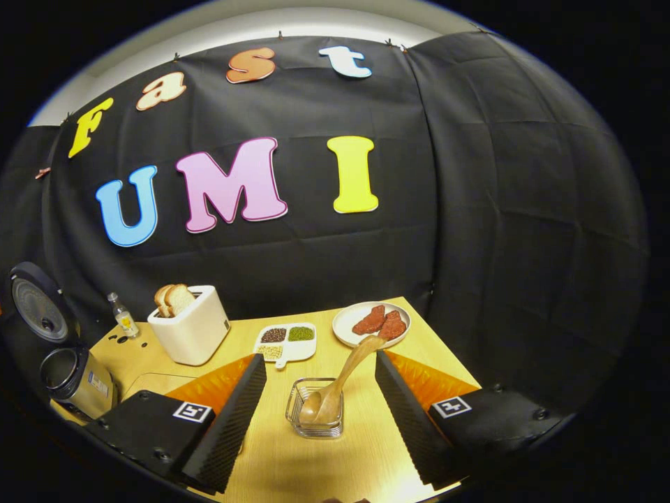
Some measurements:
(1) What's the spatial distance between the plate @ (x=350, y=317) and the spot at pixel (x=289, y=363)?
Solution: 22.7 cm
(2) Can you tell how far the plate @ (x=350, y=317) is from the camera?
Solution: 59.4 cm
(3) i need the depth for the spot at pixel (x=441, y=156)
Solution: 76.1 cm
